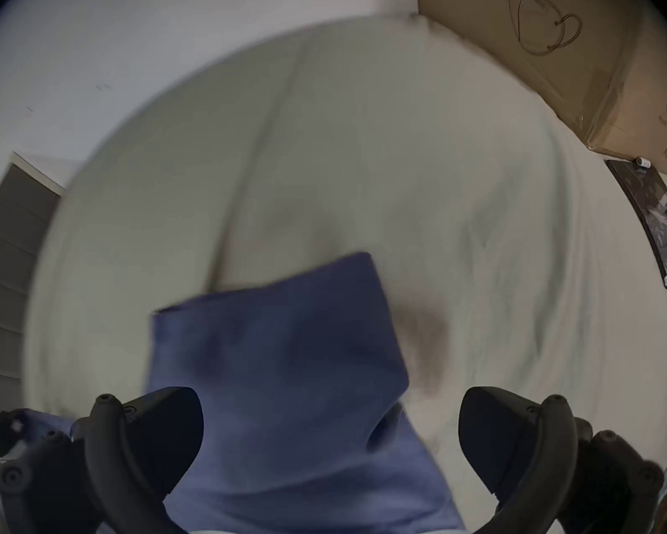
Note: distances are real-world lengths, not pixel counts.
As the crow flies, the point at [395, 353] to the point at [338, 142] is 17.4 cm.
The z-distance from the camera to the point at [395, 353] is 12.1 cm.
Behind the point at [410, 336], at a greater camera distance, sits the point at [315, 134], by 7.7 cm.
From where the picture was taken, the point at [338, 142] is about 19.2 cm away.
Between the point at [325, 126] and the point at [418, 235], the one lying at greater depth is the point at [325, 126].
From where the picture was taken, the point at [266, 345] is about 13.4 cm away.
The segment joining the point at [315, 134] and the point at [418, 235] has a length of 13.8 cm.
